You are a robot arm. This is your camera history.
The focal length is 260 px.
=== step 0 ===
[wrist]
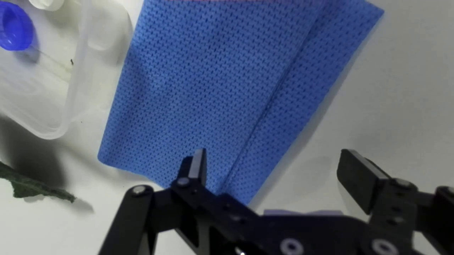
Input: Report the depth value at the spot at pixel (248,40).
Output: about 0.164 meters
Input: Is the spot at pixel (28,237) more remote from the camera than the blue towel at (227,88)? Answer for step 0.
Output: yep
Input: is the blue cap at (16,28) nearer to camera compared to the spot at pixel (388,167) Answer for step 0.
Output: nope
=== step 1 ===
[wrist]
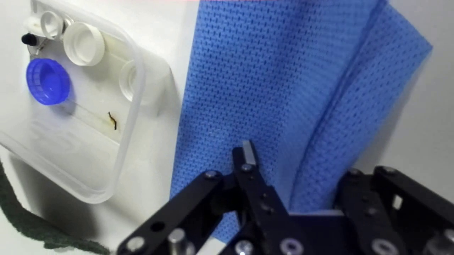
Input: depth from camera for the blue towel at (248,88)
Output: about 0.162 meters
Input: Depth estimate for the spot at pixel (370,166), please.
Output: about 0.165 meters
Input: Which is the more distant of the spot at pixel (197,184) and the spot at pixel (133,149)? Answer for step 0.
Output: the spot at pixel (133,149)
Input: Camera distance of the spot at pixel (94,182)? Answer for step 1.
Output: about 0.234 meters
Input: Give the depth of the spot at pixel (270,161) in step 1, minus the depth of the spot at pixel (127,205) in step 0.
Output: 0.072 meters
